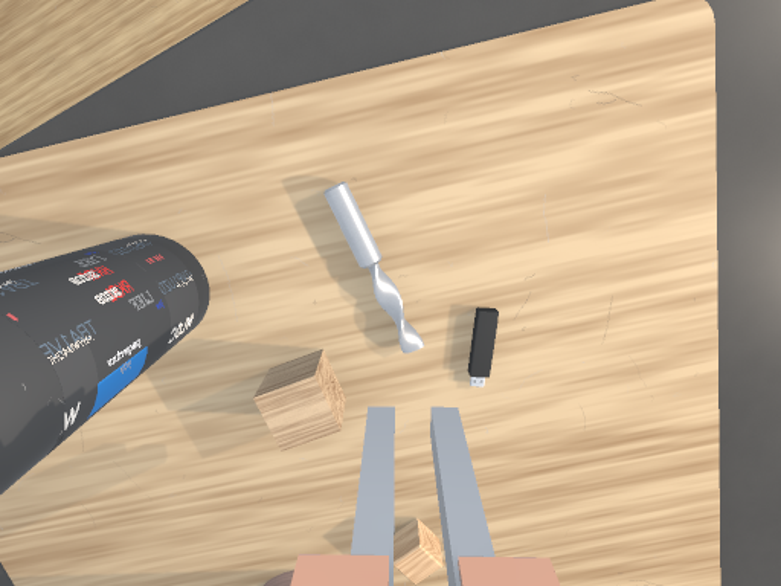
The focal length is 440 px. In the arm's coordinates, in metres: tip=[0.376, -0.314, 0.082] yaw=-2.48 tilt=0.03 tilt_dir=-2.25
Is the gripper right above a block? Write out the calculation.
Block: at (301, 400)
Spot straight below the gripper: (403, 337)
Gap right in the picture: about -0.051 m
Gap up in the picture: about -0.025 m
Picture right, in the arm's axes = (cos(yaw), sin(yaw)) = (cos(-2.48), sin(-2.48)) = (-0.789, -0.614)
Picture up, in the arm's axes = (-sin(yaw), cos(yaw)) = (0.614, -0.789)
Move = gap right * picture right + gap up * picture up = -0.051 * (-0.789, -0.614) + (-0.025) * (0.614, -0.789) = (0.025, 0.051) m
Goal = tip + move = (0.376, -0.314) + (0.025, 0.051) = (0.401, -0.263) m
Length of the move = sqrt(0.025^2 + 0.051^2) = 0.057 m
Lined up (within 0.02 m)? 0.057 >= 0.02, so no
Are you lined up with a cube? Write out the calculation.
Cube: at (417, 551)
Spot straight below the gripper: (403, 337)
Gap right in the picture: about 0.011 m
Gap up in the picture: about -0.133 m
Picture right, in the arm's axes = (cos(yaw), sin(yaw)) = (cos(-2.48), sin(-2.48)) = (-0.789, -0.614)
Picture up, in the arm's axes = (-sin(yaw), cos(yaw)) = (0.614, -0.789)
Move = gap right * picture right + gap up * picture up = 0.011 * (-0.789, -0.614) + (-0.133) * (0.614, -0.789) = (-0.090, 0.098) m
Goal = tip + move = (0.376, -0.314) + (-0.090, 0.098) = (0.286, -0.216) m
Length of the move = sqrt((-0.090)^2 + 0.098^2) = 0.133 m
Lined up (within 0.02 m)? 0.133 >= 0.02, so no
